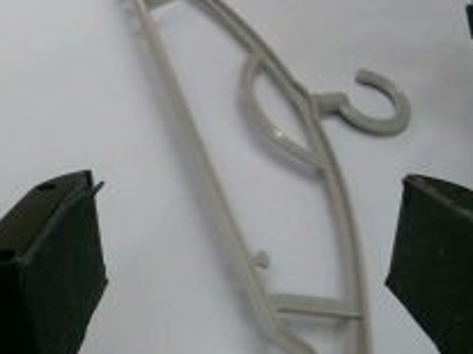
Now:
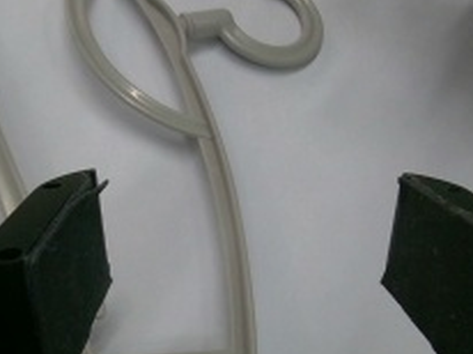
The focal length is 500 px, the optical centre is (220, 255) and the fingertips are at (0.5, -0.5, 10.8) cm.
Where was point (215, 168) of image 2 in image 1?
[337, 190]
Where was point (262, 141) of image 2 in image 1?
[368, 179]
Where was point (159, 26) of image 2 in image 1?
[298, 100]
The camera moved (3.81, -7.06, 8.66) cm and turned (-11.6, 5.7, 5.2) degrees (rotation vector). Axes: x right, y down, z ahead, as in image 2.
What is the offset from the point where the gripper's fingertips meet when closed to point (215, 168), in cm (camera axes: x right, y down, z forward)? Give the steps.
Same point in image 1: (337, 190)
Lens distortion: small
Corrected for the turn = (337, 190) rotated by (11.6, -5.7, -5.2) degrees = (279, 76)
Parallax in y = 76 - 168 = -92 px
Pixels from centre = 76 - 255 = -179 px
Depth = (focal length * move down - pixels from centre * move ahead) / parallax = (500 * (-7.06) - (-179) * 8.66) / (-92) = (-3530 - (-1550.14)) / (-92) = -1979.86 / (-92) = 21.5 cm
Right of the camera = (x - centre x) * depth / focal length = (215 - 220) * 21.5 / 500 = -0.2 cm
Down from the camera = (y - centre y) * depth / focal length = (168 - 255) * 21.5 / 500 = -3.7 cm
From the fingertips = (right, down, depth) - fingertips = (-0.2, -3.7, 21.5) - (0.5, -0.5, 10.8) = (-0.7, -3.2, 10.7) cm
Between the fingers? no
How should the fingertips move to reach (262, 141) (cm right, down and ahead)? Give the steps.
Same point in image 1: (368, 179)
Lens distortion: small
Corrected for the turn = (368, 179) rotated by (11.6, -5.7, -5.2) degrees = (309, 62)
Parallax in y = 62 - 141 = -79 px
Pixels from centre = 62 - 255 = -193 px
Depth = (focal length * move down - pixels from centre * move ahead) / parallax = (500 * (-7.06) - (-193) * 8.66) / (-79) = (-3530 - (-1671.38)) / (-79) = -1858.62 / (-79) = 23.5 cm
Right of the camera = (x - centre x) * depth / focal length = (262 - 220) * 23.5 / 500 = 2.0 cm
Down from the camera = (y - centre y) * depth / focal length = (141 - 255) * 23.5 / 500 = -5.4 cm
From the fingertips = (right, down, depth) - fingertips = (2.0, -5.4, 23.5) - (0.5, -0.5, 10.8) = (1.5, -4.9, 12.7) cm
Between the fingers? no
